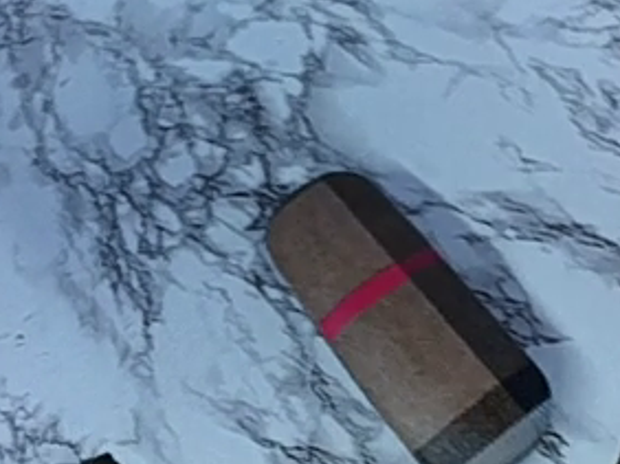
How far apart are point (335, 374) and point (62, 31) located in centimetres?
32.2

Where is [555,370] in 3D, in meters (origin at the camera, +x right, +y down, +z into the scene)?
(0.106, 0.063, 0.319)

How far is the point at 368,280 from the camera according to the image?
1.041 feet

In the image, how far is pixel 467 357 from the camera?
11.53 inches

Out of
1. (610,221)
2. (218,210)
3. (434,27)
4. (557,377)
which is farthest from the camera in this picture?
(434,27)

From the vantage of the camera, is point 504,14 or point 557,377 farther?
point 504,14

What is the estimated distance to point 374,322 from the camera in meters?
0.308

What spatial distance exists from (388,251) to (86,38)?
291 mm

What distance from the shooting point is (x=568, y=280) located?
0.338 meters

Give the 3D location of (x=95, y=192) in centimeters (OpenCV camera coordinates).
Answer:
(-12.4, -2.1, 42.7)

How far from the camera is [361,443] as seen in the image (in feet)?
1.067

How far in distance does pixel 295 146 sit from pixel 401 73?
73mm

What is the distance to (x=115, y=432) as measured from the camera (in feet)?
1.158

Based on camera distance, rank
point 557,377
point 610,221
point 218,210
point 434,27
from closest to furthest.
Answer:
point 557,377 < point 610,221 < point 218,210 < point 434,27

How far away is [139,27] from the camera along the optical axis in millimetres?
489

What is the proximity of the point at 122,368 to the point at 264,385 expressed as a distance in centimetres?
7.5

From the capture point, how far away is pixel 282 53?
1.464 feet

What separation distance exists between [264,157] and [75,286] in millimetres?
126

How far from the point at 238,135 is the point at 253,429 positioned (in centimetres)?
16.8

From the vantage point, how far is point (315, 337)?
35.5cm

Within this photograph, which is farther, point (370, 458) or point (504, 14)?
point (504, 14)

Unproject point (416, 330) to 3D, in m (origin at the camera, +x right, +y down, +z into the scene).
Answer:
(0.042, 0.040, 0.302)

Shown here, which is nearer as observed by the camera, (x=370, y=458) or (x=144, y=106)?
(x=370, y=458)
